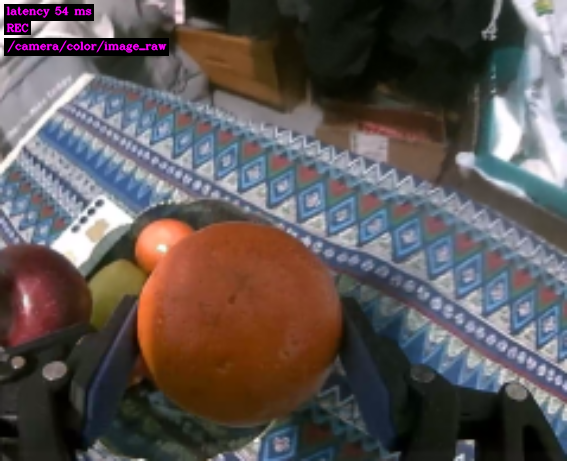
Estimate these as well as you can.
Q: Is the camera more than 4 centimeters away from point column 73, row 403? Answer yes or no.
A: Yes.
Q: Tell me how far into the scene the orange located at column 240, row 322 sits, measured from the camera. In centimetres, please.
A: 9.1
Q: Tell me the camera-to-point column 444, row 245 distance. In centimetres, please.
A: 29.4
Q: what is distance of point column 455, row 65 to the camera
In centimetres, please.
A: 46.1
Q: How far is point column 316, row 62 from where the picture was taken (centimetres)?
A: 49.1
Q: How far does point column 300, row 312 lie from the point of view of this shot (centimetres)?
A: 9.7
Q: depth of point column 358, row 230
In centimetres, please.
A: 32.4
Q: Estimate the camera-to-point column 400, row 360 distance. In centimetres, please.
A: 8.4
